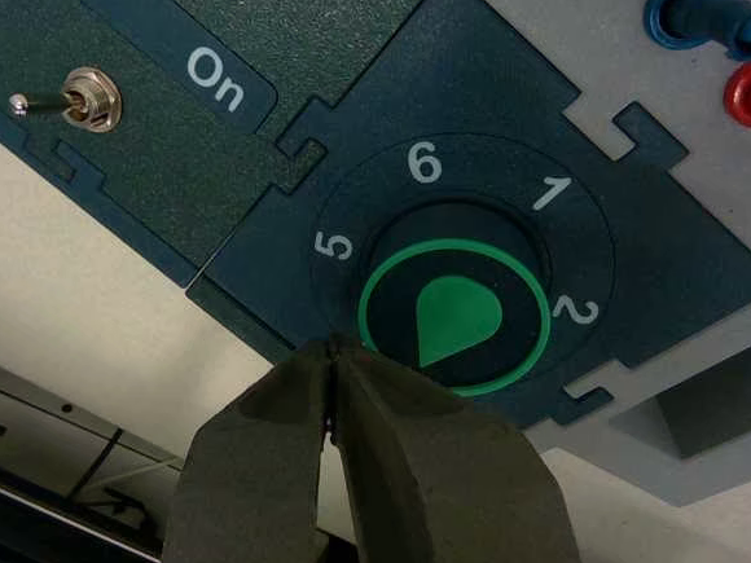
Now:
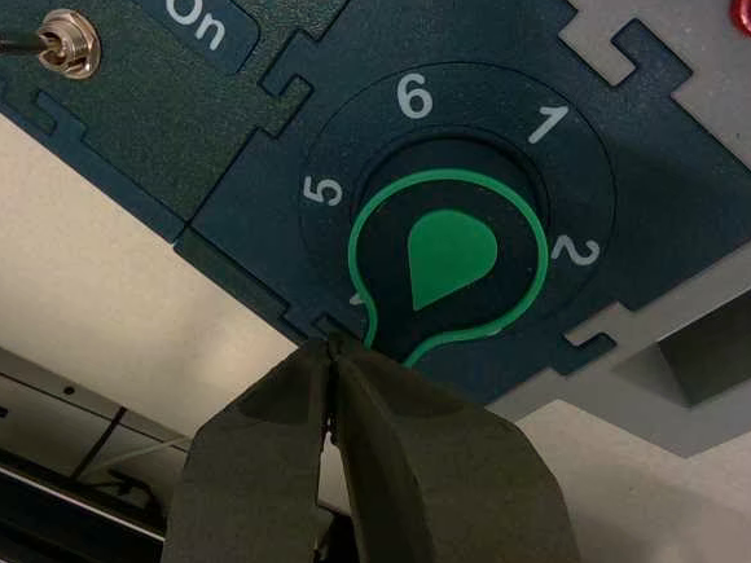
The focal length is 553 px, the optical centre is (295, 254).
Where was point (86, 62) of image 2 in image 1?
[107, 118]
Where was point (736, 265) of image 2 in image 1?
[728, 330]
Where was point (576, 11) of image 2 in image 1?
[580, 92]
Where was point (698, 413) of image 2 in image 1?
[691, 465]
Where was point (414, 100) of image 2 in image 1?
[424, 166]
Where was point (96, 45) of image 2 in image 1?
[117, 102]
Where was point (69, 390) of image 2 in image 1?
[66, 408]
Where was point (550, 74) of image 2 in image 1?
[555, 148]
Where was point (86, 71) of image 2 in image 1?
[107, 126]
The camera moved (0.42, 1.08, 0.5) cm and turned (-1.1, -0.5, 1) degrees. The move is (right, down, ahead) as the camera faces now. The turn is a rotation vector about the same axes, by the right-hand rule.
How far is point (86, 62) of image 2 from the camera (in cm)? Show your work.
Match in image 1: (107, 118)
Lens distortion: small
Without the rotation = (107, 118) rotated by (1.1, 0.5, -1) degrees = (109, 110)
Disparity in y = 110 - 62 = 48 px
Pixels from centre = 110 - 254 = -144 px
Depth = (focal length · move down - pixels from centre · move ahead) / disparity = (553 · 1.08 - (-144) · 0.5) / 48 = (597.24 - (-72)) / 48 = 669.24 / 48 = 13.9 cm
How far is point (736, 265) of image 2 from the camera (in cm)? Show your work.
Match in image 1: (728, 330)
Lens distortion: small
Without the rotation = (728, 330) rotated by (1.1, 0.5, -1) degrees = (736, 312)
Disparity in y = 312 - 265 = 47 px
Pixels from centre = 312 - 254 = 58 px
Depth = (focal length · move down - pixels from centre · move ahead) / disparity = (553 · 1.08 - 58 · 0.5) / 47 = (597.24 - 29) / 47 = 568.24 / 47 = 12.1 cm
